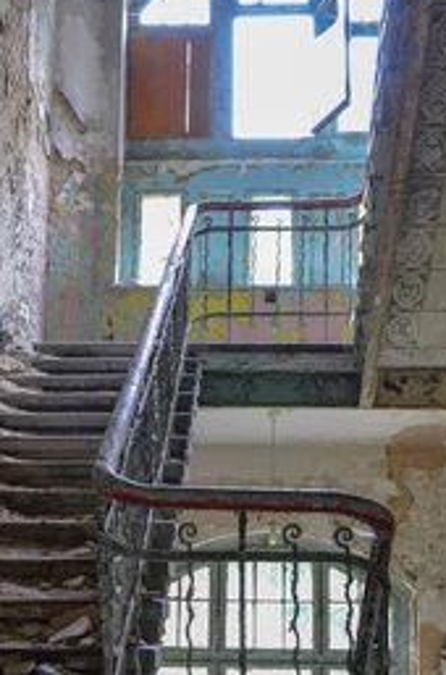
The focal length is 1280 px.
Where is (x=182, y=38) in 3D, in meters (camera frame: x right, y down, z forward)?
(-0.38, -2.76, 12.19)

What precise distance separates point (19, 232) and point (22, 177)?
44 cm

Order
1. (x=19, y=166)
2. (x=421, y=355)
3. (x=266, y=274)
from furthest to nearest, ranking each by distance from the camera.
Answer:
1. (x=266, y=274)
2. (x=19, y=166)
3. (x=421, y=355)

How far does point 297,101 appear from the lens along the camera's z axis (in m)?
12.0

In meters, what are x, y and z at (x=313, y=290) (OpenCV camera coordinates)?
(0.76, -0.39, 10.94)

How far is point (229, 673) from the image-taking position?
405 inches

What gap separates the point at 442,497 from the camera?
10317 millimetres

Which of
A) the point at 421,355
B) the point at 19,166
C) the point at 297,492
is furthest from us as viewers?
the point at 19,166

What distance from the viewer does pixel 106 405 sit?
747 centimetres

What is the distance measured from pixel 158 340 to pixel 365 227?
1268 millimetres

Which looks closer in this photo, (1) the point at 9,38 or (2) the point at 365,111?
(1) the point at 9,38

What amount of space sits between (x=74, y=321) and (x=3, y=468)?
180 inches

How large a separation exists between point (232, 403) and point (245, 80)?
4.69m

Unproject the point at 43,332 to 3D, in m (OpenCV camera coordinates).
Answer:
(-1.49, -0.04, 10.64)

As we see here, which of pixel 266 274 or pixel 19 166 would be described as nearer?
pixel 19 166

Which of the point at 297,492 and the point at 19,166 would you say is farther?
the point at 19,166

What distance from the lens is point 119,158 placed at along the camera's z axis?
11.6 metres

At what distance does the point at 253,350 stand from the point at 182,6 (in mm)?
5130

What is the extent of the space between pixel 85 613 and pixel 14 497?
4.48ft

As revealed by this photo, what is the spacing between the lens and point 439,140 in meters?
6.19

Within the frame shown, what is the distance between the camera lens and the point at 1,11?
8779mm

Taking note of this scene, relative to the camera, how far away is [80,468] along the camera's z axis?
641 cm

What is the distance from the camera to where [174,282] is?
281 inches
